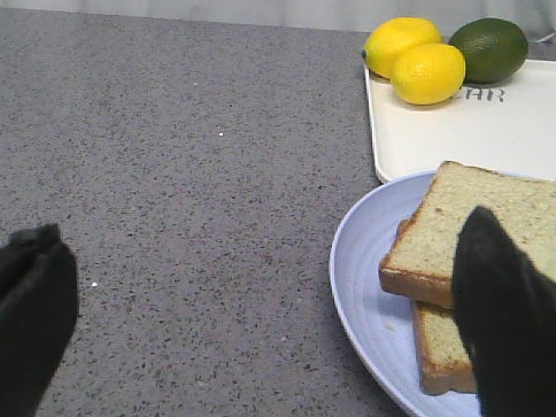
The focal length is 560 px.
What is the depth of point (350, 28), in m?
0.732
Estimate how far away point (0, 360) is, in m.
0.076
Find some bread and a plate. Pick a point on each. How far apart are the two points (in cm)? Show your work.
Bread: at (446, 370), depth ≈ 27.9 cm
Plate: at (375, 316), depth ≈ 32.6 cm
Difference in the image plane ≈ 2.9 cm
Depth difference = 32.6 − 27.9 = 4.7 cm
Total distance = √(difference in the image plane² + depth difference²) = √(2.9² + 4.7²) = 5.5 cm
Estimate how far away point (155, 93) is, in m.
0.560
